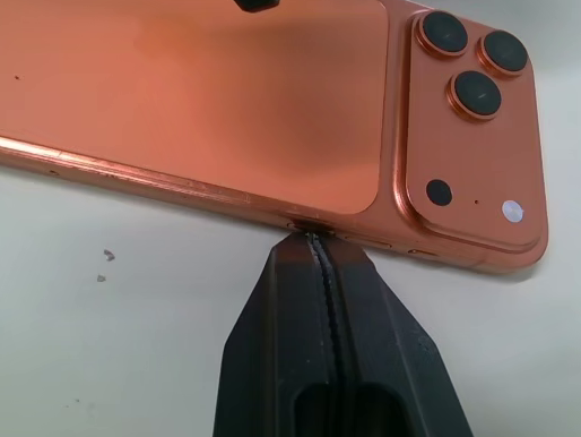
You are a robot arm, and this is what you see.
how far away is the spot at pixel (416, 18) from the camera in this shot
11.8 cm from the camera.
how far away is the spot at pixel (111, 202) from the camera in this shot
9.4 cm from the camera.
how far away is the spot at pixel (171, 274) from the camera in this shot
9.5 cm from the camera.
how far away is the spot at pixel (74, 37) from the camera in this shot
9.5 cm from the camera.
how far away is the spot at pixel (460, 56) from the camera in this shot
11.8 cm from the camera.
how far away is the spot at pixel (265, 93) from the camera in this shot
10.0 cm from the camera.
